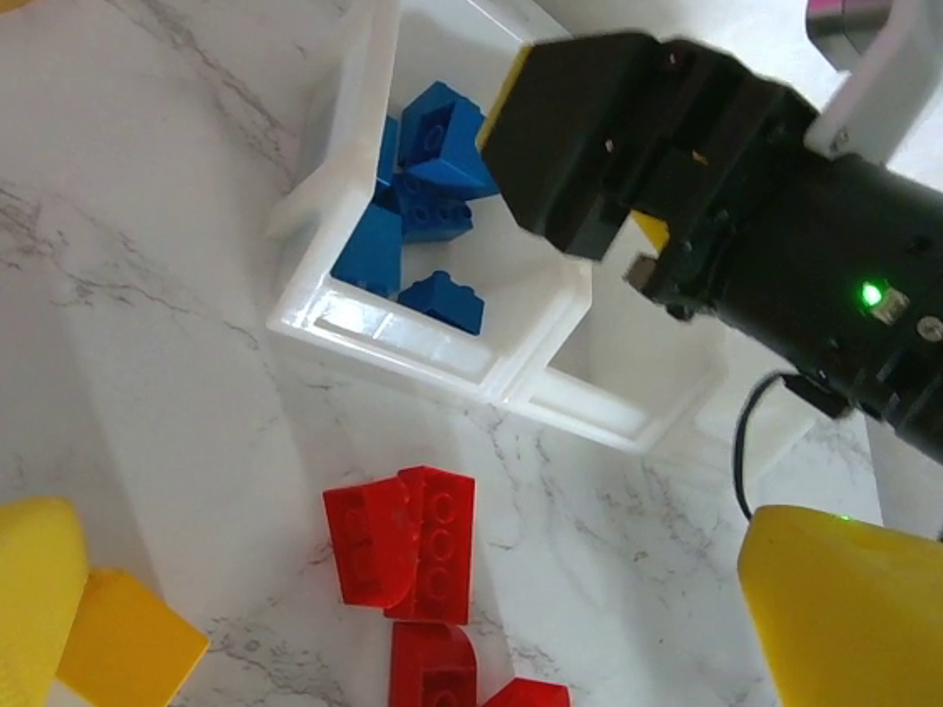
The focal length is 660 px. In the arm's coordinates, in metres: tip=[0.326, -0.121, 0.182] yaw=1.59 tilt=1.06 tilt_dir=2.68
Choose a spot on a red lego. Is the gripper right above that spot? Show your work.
Red lego: pixel (432, 672)
Going straight down, the gripper lands at: (120, 556)
Error right in the picture: about 0.129 m
Error up in the picture: about -0.040 m
Picture right, in the arm's axes = (cos(yaw), sin(yaw)) = (cos(1.59), sin(1.59)) = (-0.019, 1.000)
Picture up, in the arm's axes = (-sin(yaw), cos(yaw)) = (-1.000, -0.019)
Move = error right * picture right + error up * picture up = 0.129 * (-0.019, 1.000) + (-0.040) * (-1.000, -0.019) = (0.038, 0.130) m
New position = tip + move = (0.326, -0.121) + (0.038, 0.130) = (0.364, 0.009) m
Distance to move = sqrt(0.038^2 + 0.130^2) = 0.135 m
Lined up (within 0.02 m)? 0.135 >= 0.02, so no
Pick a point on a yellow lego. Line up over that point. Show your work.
Yellow lego: pixel (131, 652)
Going straight down, the gripper lands at: (120, 556)
Error right in the picture: about 0.006 m
Error up in the picture: about -0.027 m
Picture right, in the arm's axes = (cos(yaw), sin(yaw)) = (cos(1.59), sin(1.59)) = (-0.019, 1.000)
Picture up, in the arm's axes = (-sin(yaw), cos(yaw)) = (-1.000, -0.019)
Move = error right * picture right + error up * picture up = 0.006 * (-0.019, 1.000) + (-0.027) * (-1.000, -0.019) = (0.027, 0.007) m
New position = tip + move = (0.326, -0.121) + (0.027, 0.007) = (0.353, -0.114) m
Distance to move = sqrt(0.027^2 + 0.007^2) = 0.028 m
Lined up already (within 0.02 m)? 0.028 >= 0.02, so no
